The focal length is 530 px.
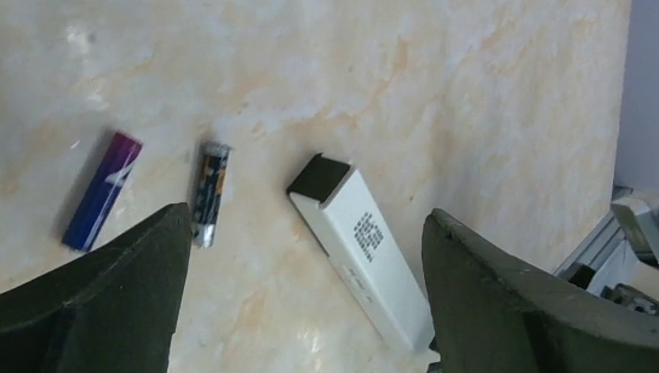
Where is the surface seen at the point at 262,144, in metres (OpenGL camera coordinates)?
(-0.031, 0.019, -0.235)

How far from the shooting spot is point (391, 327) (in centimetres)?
31.3

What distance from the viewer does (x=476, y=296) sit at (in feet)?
0.337

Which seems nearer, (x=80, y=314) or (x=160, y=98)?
(x=80, y=314)

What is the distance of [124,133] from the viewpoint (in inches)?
7.03

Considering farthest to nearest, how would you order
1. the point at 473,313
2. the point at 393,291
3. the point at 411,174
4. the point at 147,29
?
the point at 411,174
the point at 393,291
the point at 147,29
the point at 473,313

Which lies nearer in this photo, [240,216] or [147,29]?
[147,29]

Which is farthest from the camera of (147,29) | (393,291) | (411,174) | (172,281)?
(411,174)

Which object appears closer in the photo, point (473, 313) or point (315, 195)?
point (473, 313)

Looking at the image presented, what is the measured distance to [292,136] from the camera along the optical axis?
0.247 metres

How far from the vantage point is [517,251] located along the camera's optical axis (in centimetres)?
48.4

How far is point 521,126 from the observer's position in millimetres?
432

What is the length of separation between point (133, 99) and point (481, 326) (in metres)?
0.142

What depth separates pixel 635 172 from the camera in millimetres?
714

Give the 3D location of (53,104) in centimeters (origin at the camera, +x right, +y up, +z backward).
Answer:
(-9.0, 2.7, -16.4)

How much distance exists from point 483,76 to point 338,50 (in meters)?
0.154

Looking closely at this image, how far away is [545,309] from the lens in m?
0.081

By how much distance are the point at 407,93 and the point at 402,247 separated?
0.098 m

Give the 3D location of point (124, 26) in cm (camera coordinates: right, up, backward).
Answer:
(-7.2, 5.6, -17.5)

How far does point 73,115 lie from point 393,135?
0.183 m

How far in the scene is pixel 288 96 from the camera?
0.786 ft

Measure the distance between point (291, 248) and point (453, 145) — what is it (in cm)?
15.2

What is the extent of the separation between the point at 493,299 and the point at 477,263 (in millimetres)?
11
